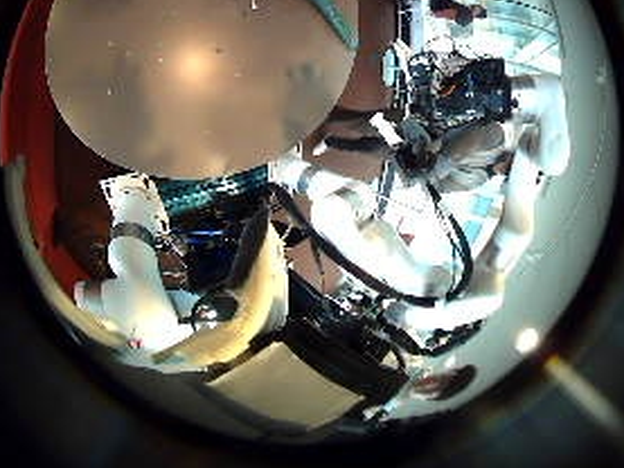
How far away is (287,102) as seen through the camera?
0.32m

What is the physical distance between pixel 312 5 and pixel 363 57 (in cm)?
181.1

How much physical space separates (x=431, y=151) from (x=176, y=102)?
44.0cm

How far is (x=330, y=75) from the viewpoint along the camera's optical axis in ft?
1.11

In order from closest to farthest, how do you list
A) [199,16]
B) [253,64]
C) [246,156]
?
[199,16] < [253,64] < [246,156]

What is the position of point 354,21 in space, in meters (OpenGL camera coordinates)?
(0.162, 0.644, -0.234)

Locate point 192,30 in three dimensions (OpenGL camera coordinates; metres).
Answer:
(-0.220, 0.295, -0.098)

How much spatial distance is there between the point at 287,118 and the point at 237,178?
22.6 centimetres

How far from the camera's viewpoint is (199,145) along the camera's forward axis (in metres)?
0.27

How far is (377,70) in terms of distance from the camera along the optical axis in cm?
144.3

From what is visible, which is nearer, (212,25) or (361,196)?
(212,25)

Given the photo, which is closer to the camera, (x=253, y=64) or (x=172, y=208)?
(x=253, y=64)

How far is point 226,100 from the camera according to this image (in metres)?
0.23

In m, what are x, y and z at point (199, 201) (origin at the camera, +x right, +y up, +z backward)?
(-0.299, 0.056, -0.418)

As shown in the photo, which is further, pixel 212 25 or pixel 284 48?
pixel 284 48

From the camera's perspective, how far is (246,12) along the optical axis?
11.1 cm

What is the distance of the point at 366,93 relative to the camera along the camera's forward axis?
1551 mm

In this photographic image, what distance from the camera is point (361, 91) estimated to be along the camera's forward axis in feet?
4.82

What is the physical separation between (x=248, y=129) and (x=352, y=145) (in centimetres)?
122.0

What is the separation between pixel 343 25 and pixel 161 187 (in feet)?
2.29

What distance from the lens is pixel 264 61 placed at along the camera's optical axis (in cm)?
21.7

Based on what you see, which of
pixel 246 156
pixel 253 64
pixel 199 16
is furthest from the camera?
pixel 246 156

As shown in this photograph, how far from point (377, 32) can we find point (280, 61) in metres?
2.40
